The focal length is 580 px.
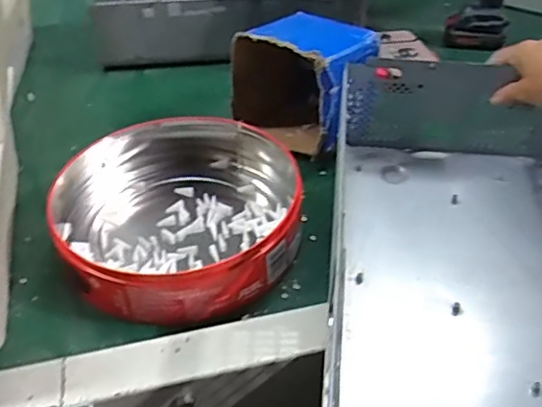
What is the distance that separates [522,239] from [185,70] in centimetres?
55.3

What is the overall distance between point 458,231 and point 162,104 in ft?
1.456

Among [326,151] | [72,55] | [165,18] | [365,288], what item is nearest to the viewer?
[365,288]

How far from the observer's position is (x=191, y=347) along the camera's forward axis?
0.479 m

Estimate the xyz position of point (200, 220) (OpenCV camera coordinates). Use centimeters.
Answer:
(-7.3, 1.8, 60.8)

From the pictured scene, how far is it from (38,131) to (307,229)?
1.308 ft

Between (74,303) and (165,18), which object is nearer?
(74,303)

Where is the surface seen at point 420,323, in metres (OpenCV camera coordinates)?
(0.129, 0.103, 0.501)

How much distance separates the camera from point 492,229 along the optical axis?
557 millimetres

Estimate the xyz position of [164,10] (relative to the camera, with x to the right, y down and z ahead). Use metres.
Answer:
(-0.154, -0.279, 0.838)

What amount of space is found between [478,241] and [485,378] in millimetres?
135

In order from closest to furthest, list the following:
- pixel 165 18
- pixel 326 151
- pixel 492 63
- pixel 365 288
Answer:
pixel 365 288 < pixel 492 63 < pixel 326 151 < pixel 165 18

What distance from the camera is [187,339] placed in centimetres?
48.4

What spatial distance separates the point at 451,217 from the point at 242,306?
22.5 cm

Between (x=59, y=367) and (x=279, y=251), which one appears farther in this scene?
(x=279, y=251)

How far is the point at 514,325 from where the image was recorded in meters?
0.493

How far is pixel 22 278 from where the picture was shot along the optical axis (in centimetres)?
55.3

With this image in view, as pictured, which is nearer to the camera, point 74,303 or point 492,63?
point 74,303

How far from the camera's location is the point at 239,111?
73.0 centimetres

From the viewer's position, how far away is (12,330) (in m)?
0.505

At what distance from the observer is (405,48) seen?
872mm

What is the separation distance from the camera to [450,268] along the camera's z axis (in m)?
0.531
